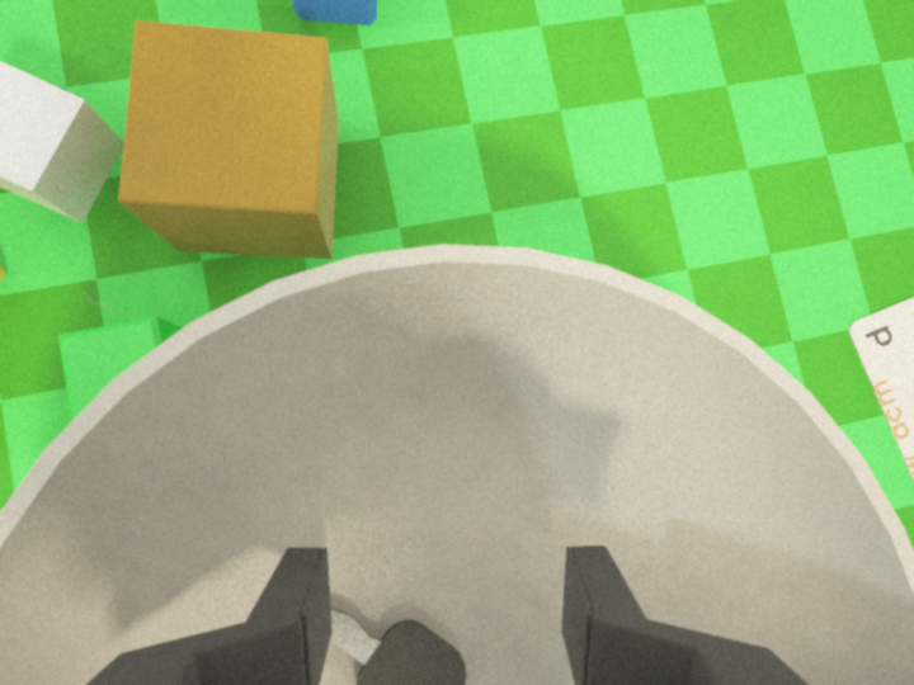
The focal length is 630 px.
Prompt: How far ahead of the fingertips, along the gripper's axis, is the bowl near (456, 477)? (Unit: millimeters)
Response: 29

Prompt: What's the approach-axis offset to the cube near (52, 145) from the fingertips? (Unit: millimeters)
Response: 32

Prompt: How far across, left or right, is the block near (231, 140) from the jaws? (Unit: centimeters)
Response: left 4

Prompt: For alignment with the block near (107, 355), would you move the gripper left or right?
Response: left

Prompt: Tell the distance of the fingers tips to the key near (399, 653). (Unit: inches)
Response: 1

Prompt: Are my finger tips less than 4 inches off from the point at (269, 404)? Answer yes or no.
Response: yes

